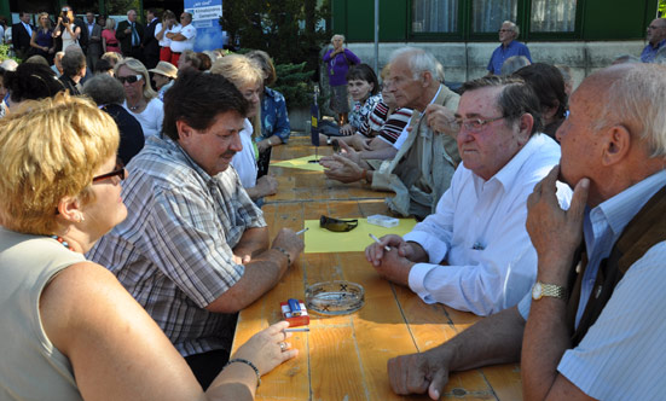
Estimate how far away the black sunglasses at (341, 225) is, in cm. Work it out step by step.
Edge pixels: (319, 221), (357, 226)
Actual size ~ 19.5 cm
Size in pixels = sqrt((357 - 319)**2 + (226 - 221)**2) = 38 px
Focal length ~ 570 px
Distance from the camera = focal length * actual size / size in pixels = 570 * 19.5 / 38 = 292.5 cm
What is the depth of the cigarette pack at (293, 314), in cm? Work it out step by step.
Edge pixels: (281, 312), (308, 312)
Actual size ~ 9.1 cm
Size in pixels = 308 - 281 = 27 px
Distance from the camera = focal length * actual size / size in pixels = 570 * 9.1 / 27 = 192.1 cm
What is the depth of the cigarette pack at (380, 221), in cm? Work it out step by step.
Edge pixels: (366, 217), (398, 224)
Actual size ~ 17.5 cm
Size in pixels = sqrt((398 - 366)**2 + (224 - 217)**2) = 33 px
Distance from the camera = focal length * actual size / size in pixels = 570 * 17.5 / 33 = 302.3 cm
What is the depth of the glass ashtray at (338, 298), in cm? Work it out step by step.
Edge pixels: (305, 298), (364, 298)
Actual size ~ 21.4 cm
Size in pixels = 364 - 305 = 59 px
Distance from the camera = focal length * actual size / size in pixels = 570 * 21.4 / 59 = 206.7 cm
